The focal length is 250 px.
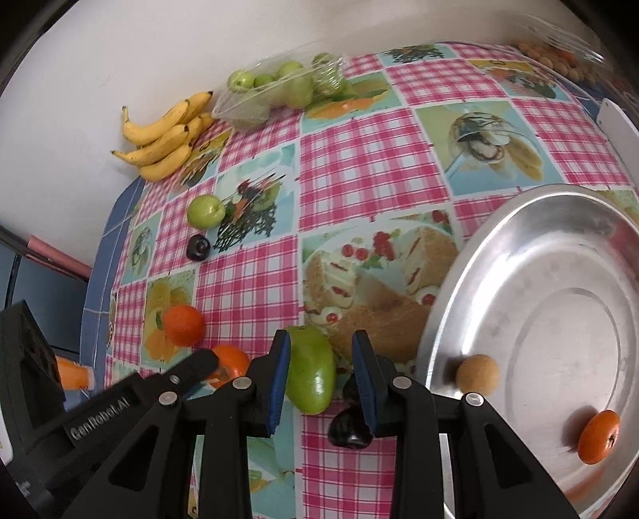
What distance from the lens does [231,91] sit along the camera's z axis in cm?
27.8

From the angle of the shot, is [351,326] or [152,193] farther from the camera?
[152,193]

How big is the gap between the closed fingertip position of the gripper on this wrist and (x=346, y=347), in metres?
0.035

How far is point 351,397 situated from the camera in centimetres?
12.8

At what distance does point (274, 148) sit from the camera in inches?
10.03

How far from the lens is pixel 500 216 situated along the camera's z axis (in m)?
0.107

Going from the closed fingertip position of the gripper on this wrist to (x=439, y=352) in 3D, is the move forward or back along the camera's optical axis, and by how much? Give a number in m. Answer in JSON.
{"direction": "back", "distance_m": 0.021}

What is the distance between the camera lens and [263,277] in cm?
20.3

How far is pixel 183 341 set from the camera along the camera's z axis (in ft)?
0.627

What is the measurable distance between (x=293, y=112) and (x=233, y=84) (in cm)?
11.8

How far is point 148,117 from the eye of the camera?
0.347 metres

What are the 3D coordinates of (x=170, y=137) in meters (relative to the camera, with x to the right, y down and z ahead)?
(-0.251, -0.231, 0.311)

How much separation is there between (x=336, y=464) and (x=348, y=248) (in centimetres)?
15.7

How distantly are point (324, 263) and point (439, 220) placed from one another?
0.091m

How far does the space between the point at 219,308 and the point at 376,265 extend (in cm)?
14.6

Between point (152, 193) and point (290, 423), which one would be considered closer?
point (290, 423)

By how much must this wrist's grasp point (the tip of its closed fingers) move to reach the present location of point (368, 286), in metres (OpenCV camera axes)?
(0.033, -0.028, 0.035)

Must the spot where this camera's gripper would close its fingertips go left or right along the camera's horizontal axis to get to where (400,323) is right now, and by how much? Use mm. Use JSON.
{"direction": "right", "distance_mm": 51}

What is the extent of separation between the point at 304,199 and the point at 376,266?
0.093 m

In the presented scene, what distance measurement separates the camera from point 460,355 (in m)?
0.119

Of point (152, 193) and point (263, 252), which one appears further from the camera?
point (152, 193)

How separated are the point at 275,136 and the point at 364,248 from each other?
0.194 meters

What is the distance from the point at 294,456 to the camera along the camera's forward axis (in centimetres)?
14.2

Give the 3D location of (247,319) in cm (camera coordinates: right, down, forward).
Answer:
(-5.9, 3.7, 19.7)

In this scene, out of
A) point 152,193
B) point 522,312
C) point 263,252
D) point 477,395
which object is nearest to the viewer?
point 477,395

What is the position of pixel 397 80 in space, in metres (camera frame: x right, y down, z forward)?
(0.098, -0.239, 0.221)

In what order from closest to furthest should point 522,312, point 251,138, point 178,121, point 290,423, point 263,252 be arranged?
point 522,312
point 290,423
point 263,252
point 251,138
point 178,121
